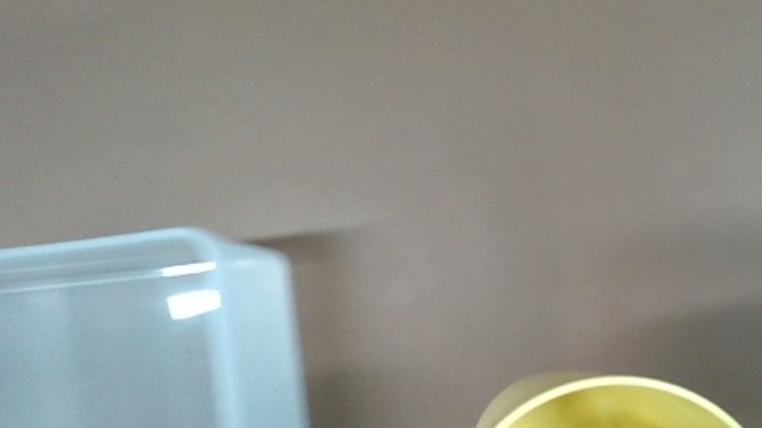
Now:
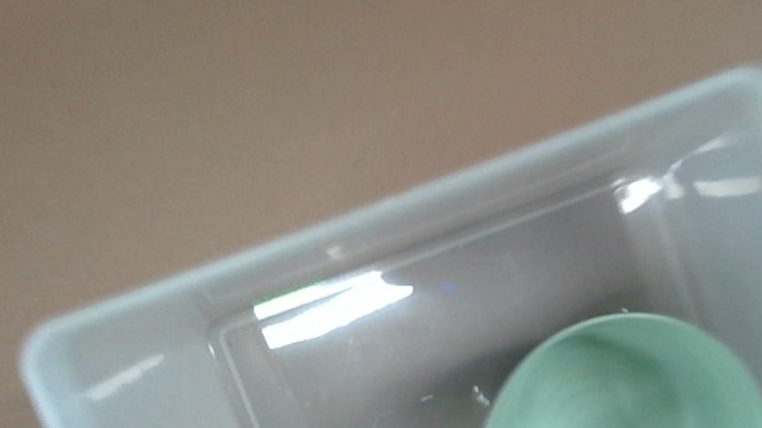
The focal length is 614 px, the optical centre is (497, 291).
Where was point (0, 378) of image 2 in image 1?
out of view
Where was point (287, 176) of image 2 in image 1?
[19, 196]
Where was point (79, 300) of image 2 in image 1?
out of view
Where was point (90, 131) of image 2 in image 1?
out of view
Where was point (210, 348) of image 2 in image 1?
out of view
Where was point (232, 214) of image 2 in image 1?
out of view
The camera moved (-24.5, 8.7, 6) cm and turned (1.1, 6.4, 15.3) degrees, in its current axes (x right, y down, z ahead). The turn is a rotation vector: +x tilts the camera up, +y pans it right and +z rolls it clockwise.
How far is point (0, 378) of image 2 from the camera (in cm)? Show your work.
In image 1: out of view, so can't triangulate
Estimated depth ≈ 27.5 cm
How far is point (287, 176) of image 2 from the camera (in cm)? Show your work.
In image 1: (19, 196)
Lens distortion: small
With the camera's turn undone = (19, 196) rotated by (-1.1, -6.4, -15.3) degrees = (-109, 351)
Disparity in x = -109 - 287 = -396 px
Pixels from centre = -109 - 497 = -606 px
Depth = (focal length * move right - pixels from centre * move ahead) / disparity = (614 * (-24.5) - (-606) * 6) / (-396) = (-15043 - (-3636)) / (-396) = -11407 / (-396) = 28.8 cm
